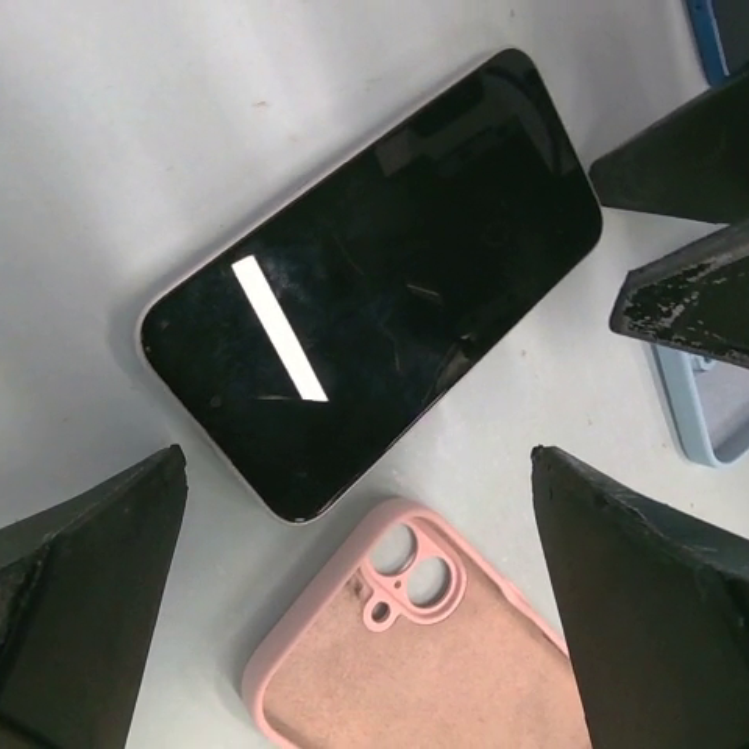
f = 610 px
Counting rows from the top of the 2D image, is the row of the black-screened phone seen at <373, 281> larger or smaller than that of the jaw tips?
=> smaller
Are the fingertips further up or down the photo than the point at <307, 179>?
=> down
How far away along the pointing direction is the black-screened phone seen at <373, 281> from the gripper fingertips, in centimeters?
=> about 4.4 cm
